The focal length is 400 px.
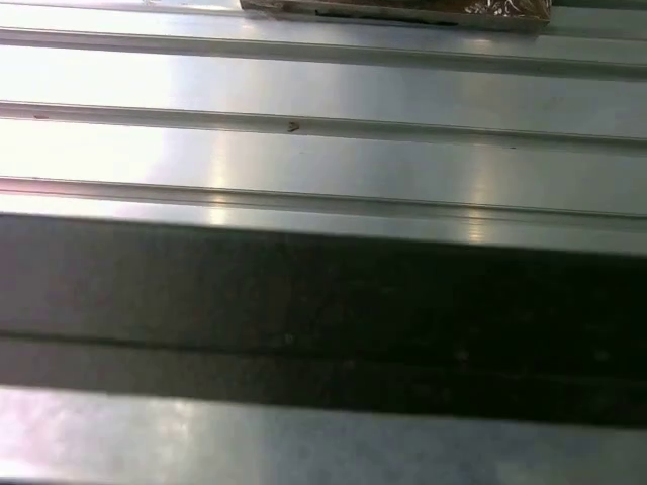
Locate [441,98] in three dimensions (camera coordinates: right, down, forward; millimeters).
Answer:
(62, -77, 207)

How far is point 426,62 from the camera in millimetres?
210

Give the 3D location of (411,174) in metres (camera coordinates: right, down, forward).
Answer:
(0.046, -0.036, 0.201)

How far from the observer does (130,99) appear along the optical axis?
206mm

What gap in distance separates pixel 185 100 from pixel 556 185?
194mm

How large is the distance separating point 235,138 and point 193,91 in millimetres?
34

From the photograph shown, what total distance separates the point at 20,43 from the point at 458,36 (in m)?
0.23

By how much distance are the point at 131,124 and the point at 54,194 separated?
2.06 inches

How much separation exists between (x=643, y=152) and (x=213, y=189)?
221mm

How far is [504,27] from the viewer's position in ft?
0.68

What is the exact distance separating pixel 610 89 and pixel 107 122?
263 millimetres

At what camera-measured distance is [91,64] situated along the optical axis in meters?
0.21

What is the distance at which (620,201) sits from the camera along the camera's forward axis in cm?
19.8

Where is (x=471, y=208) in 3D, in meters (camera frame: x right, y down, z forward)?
(0.074, -0.019, 0.198)

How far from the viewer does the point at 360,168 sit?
0.20 meters

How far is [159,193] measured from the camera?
201mm

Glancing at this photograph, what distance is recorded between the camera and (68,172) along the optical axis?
7.84 inches

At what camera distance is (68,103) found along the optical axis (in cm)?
20.4
